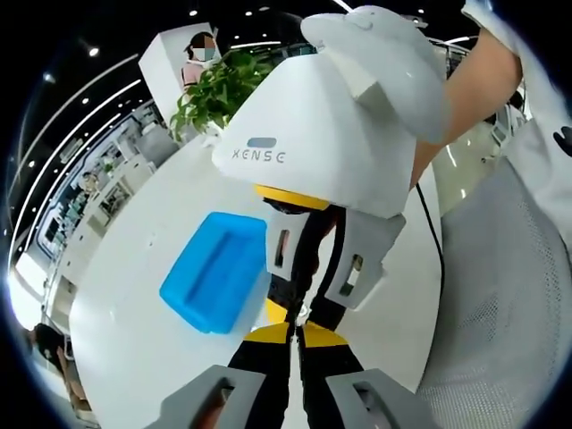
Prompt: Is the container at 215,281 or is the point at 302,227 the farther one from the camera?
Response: The container at 215,281.

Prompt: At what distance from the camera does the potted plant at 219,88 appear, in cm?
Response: 38.4 centimeters.

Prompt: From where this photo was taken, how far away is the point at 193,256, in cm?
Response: 26.7 centimeters.

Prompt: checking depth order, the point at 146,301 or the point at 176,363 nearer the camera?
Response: The point at 176,363.

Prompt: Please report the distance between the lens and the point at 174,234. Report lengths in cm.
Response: 37.8 centimeters.

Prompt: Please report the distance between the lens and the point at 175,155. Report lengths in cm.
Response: 83.6 centimeters.

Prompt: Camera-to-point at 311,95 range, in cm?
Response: 3.9 centimeters.

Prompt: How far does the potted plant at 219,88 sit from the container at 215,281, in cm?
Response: 50.1 centimeters.

